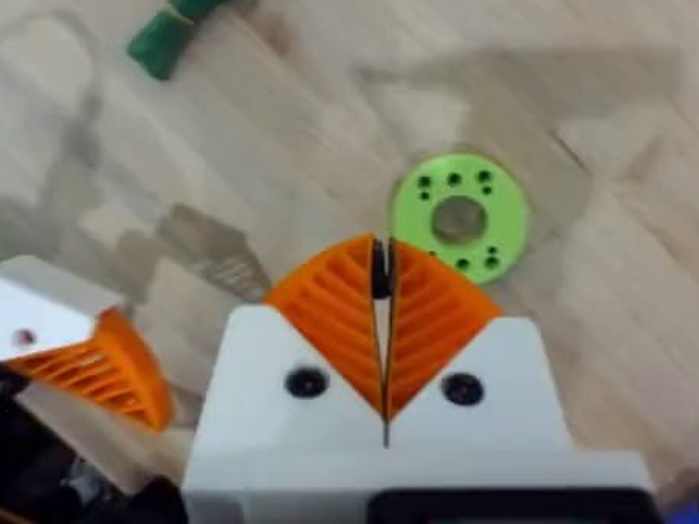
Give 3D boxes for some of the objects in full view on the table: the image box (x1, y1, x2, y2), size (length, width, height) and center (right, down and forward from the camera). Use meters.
1. green plastic disc: [391, 153, 529, 284]; [0.088, 0.072, 0.020]; [0.076, -0.034, 0.372] m

